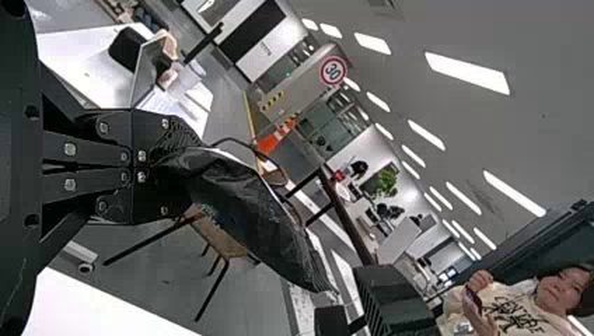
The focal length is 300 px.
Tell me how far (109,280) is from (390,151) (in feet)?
23.445

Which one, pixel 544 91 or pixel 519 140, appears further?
pixel 519 140

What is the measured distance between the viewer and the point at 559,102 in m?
2.547

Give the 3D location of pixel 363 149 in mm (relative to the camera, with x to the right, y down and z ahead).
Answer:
(1680, -450, 7714)

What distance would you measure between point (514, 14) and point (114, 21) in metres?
4.234

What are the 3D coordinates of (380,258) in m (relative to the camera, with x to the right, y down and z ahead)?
(0.378, 0.418, 1.380)

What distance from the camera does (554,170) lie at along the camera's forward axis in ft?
10.995

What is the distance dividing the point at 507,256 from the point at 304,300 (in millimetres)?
1754

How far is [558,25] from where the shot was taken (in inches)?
80.74

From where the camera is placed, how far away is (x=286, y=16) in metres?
7.237

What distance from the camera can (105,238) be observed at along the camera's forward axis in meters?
1.481

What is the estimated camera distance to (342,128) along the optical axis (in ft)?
25.435

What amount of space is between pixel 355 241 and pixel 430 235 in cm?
759.4

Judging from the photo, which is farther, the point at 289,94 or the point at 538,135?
the point at 289,94

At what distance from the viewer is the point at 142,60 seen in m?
0.940

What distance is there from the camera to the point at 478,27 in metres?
2.688

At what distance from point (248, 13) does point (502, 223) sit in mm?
7055

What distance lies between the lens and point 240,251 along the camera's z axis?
152.8cm

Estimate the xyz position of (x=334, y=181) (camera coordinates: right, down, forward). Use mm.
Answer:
(254, 101, 2105)

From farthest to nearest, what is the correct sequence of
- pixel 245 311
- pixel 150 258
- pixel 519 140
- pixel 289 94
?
pixel 289 94 > pixel 519 140 > pixel 245 311 > pixel 150 258

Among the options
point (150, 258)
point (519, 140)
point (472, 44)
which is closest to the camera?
point (150, 258)

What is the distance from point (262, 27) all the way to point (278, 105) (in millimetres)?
1872

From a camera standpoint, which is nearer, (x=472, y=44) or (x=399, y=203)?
(x=472, y=44)
